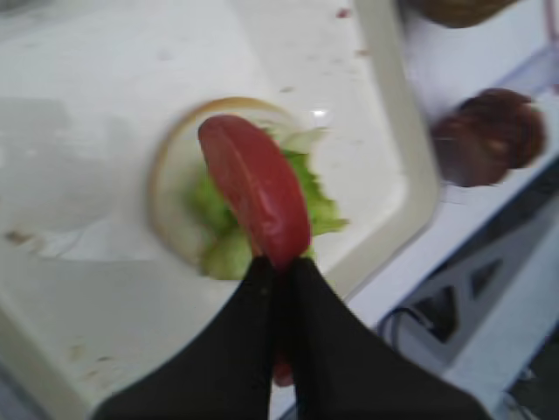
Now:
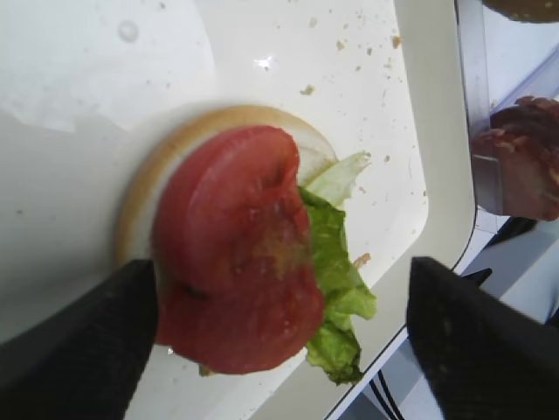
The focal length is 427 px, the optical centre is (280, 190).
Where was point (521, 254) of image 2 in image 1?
[530, 242]
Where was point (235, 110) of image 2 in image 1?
[226, 98]
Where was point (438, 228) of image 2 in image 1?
[416, 201]
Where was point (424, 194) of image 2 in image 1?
[401, 173]
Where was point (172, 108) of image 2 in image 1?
[187, 99]
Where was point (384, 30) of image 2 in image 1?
[344, 45]
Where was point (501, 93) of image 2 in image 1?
[472, 91]
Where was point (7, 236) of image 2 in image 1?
[91, 172]
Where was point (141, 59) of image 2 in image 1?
[167, 69]
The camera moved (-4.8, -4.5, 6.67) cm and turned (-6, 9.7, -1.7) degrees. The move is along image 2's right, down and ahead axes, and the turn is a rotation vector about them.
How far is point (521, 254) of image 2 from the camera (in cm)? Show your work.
Match in image 1: (530, 242)
Lens distortion: small
Without the rotation = (530, 242) rotated by (6, -9.7, 1.7) degrees = (439, 200)
Shift in x = 439 - 521 = -82 px
Pixels from centre = 439 - 280 = 159 px
Depth = (focal length · move right - pixels from centre · move ahead) / shift = (427 · (-4.8) - 159 · 6.67) / (-82) = (-2049.6 - 1060.53) / (-82) = -3110.13 / (-82) = 37.9 cm
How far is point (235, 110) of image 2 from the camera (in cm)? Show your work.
Match in image 1: (226, 98)
Lens distortion: small
Without the rotation = (226, 98) rotated by (6, -9.7, 1.7) degrees = (151, 43)
Shift in x = 151 - 235 = -84 px
Pixels from centre = 151 - 280 = -129 px
Depth = (focal length · move right - pixels from centre · move ahead) / shift = (427 · (-4.8) - (-129) · 6.67) / (-84) = (-2049.6 - (-860.43)) / (-84) = -1189.17 / (-84) = 14.2 cm
